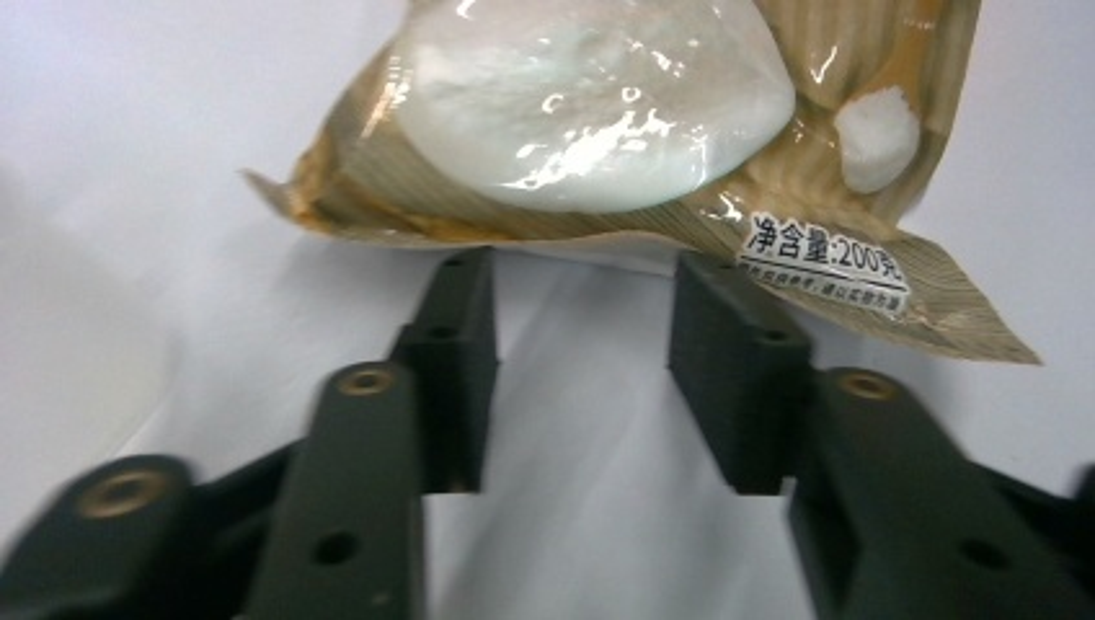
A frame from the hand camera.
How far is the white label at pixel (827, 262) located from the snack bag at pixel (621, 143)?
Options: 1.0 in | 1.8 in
1.8 in

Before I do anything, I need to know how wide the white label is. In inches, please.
0.5 in

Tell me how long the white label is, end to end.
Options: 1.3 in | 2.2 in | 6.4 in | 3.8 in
1.3 in

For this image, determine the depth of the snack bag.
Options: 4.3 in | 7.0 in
4.3 in

